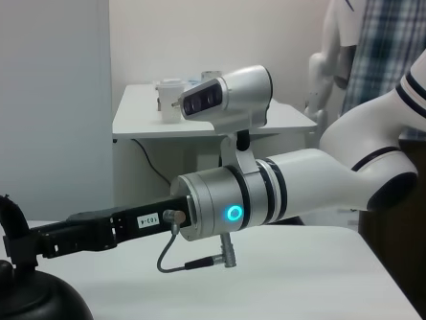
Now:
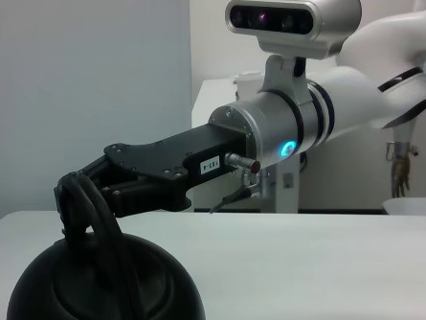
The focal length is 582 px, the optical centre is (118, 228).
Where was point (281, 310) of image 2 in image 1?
out of view
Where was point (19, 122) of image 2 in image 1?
out of view
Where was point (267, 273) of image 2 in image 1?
[187, 284]
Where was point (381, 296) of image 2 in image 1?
[294, 306]
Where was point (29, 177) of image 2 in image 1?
out of view
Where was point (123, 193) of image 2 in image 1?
moved
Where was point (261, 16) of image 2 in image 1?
moved
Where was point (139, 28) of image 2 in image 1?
[58, 33]
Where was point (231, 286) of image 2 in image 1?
[151, 299]
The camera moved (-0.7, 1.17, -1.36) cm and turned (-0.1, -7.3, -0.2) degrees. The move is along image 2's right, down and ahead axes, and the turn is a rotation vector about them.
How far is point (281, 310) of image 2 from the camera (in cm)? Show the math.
Match in image 1: out of view, so can't triangulate
Depth by eye ~ 53.8 cm
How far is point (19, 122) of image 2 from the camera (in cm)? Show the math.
Match in image 1: out of view, so can't triangulate
Depth by eye ~ 83.5 cm
